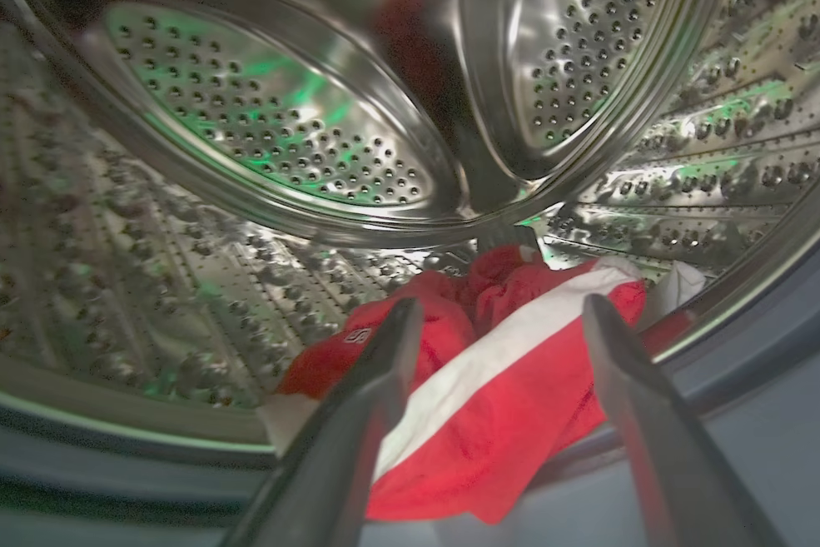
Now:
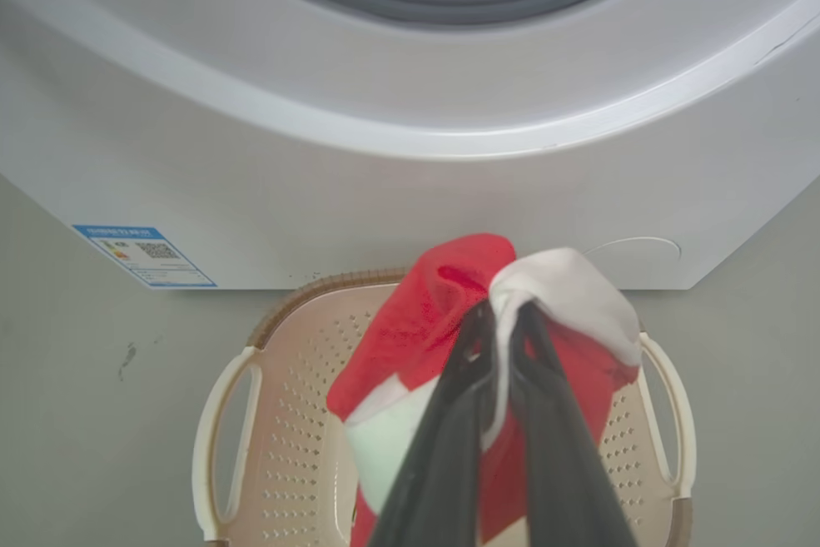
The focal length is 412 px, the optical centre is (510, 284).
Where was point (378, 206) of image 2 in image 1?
out of view
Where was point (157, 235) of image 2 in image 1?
out of view
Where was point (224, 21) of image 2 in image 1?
out of view
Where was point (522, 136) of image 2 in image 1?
out of view
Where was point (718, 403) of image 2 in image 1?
out of view
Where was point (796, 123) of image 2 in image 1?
out of view
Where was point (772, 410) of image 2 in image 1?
out of view
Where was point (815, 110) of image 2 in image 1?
out of view
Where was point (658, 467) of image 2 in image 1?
out of view
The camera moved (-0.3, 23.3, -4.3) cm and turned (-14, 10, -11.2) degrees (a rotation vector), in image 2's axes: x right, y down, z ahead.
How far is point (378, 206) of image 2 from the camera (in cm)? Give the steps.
In image 1: out of view, so can't triangulate
Depth by eye ~ 32.7 cm
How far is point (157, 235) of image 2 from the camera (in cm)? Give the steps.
In image 1: out of view, so can't triangulate
Depth by eye ~ 34.3 cm
